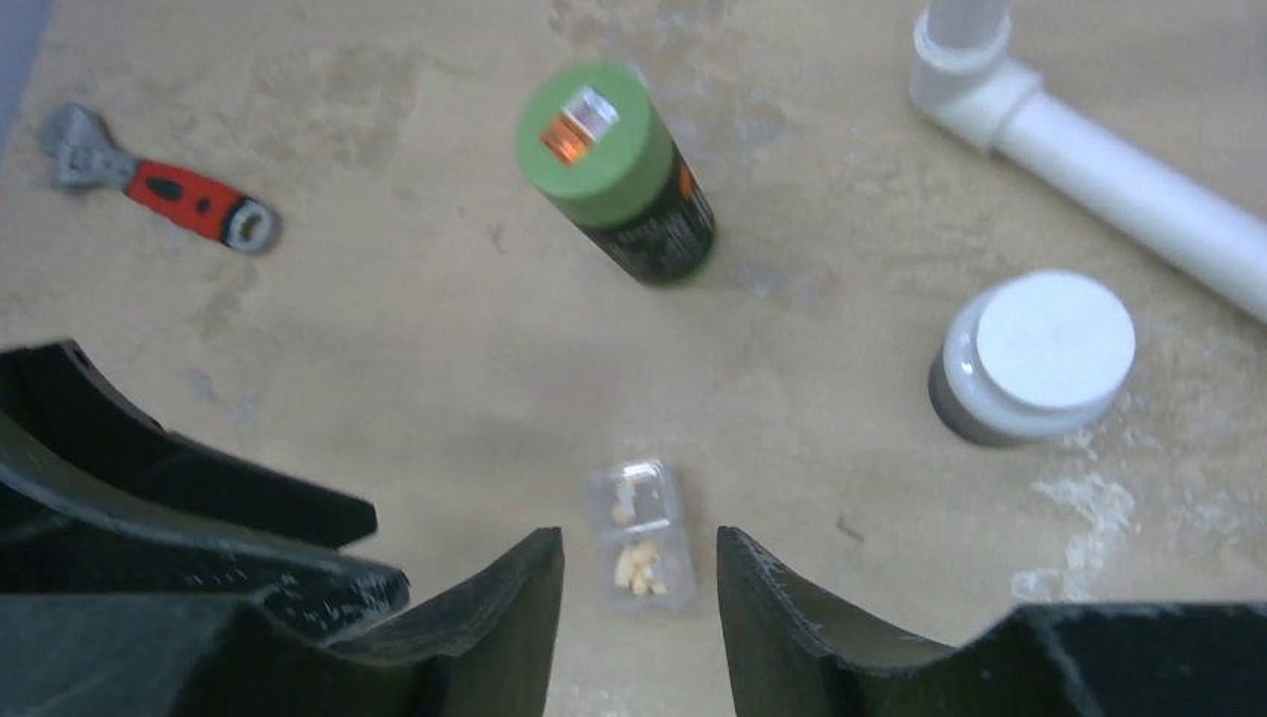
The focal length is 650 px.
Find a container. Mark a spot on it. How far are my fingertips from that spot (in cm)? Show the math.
Where the fingertips would meet: pixel (634, 527), depth ~ 14.6 cm
Container: pixel (1031, 366), depth ~ 17.7 cm
Forward = object depth - fingertip depth = 17.7 - 14.6 = 3.1 cm
Right of the fingertips ~ 10.9 cm
Down from the fingertips ~ -3.6 cm
Distance = sqrt(forward**2 + right**2 + down**2) = sqrt(3.1**2 + 10.9**2 + (-3.6)**2) = 11.9 cm
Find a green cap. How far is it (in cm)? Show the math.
Pixel: (592, 118)
Edge pixels: (540, 87), (652, 199)
Span in the image = sqrt((652 - 540)**2 + (199 - 87)**2) = 158 px
Real span ~ 5.4 cm
Distance = focal length * real span / span in the image = 650 * 5.4 / 158 = 22.2 cm
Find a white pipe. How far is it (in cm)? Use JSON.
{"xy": [979, 93], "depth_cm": 24.9}
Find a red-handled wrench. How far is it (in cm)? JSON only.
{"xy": [199, 202], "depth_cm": 40.8}
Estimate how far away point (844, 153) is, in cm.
29.5
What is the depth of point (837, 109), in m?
0.30
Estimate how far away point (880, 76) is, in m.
0.30
